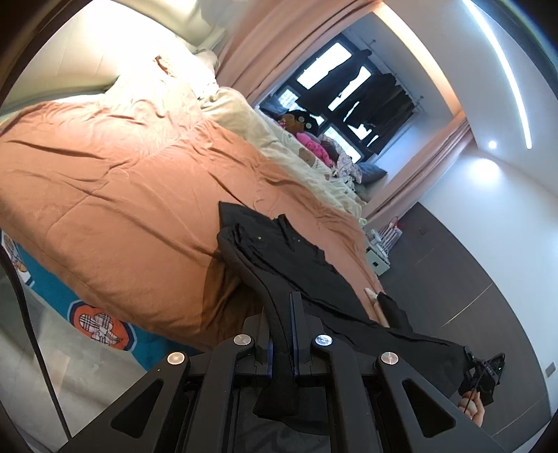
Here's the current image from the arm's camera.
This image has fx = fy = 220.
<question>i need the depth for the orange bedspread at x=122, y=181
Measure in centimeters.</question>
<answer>34.6 cm.</answer>
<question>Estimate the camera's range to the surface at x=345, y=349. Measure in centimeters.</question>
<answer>7.0 cm.</answer>
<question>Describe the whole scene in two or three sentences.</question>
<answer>A wide-angle view shows a bedroom where a black garment is laid over a bed and held up towards the camera. Dark clothes hang in front of a window with pinkish curtains, and more fabric items are piled below it. Black gripper parts frame the bottom of the view, and a hand is visible at the right.</answer>
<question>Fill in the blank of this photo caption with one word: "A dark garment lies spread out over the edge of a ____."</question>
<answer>Bed</answer>
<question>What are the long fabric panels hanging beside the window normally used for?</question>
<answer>Blocking light and giving privacy</answer>
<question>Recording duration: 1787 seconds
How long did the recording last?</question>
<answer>1787 seconds</answer>
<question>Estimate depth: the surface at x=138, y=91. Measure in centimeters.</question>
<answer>54.2 cm.</answer>
